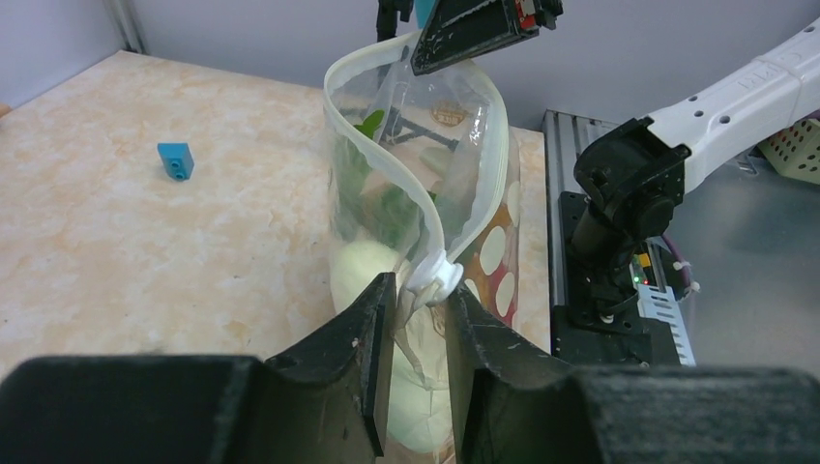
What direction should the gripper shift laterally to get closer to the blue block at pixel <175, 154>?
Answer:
left
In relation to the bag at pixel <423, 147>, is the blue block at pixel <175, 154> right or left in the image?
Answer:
left
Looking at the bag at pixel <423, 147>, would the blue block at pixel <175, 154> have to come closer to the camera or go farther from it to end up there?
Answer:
closer
